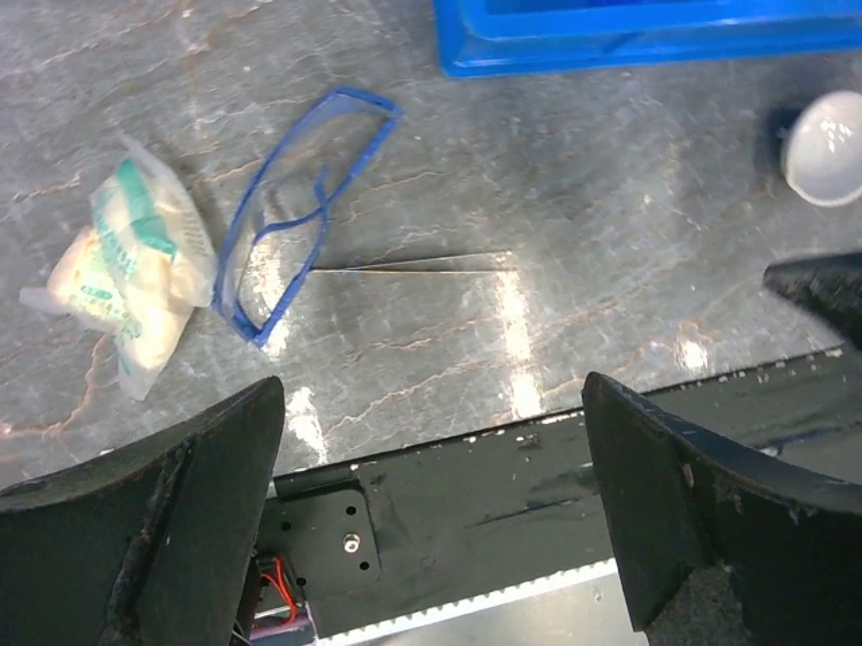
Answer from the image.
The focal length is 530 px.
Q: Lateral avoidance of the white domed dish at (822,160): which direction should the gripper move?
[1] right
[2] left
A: [2] left
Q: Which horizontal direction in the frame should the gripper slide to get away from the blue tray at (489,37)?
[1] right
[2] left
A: [2] left
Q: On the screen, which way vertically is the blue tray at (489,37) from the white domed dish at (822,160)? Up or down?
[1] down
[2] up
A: [2] up
